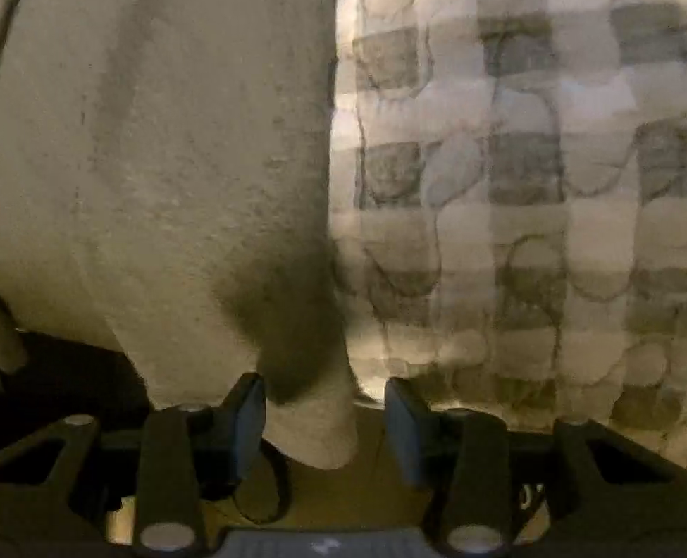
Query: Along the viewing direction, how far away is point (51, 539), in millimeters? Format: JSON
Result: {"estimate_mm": 49}
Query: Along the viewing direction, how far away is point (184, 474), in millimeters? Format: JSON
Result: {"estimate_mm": 69}
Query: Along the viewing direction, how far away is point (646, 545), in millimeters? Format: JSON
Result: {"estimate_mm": 49}
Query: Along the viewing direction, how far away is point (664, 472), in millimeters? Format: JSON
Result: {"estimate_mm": 65}
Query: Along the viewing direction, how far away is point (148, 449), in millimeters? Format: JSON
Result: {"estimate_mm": 76}
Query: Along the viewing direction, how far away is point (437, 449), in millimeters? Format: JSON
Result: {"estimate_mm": 88}
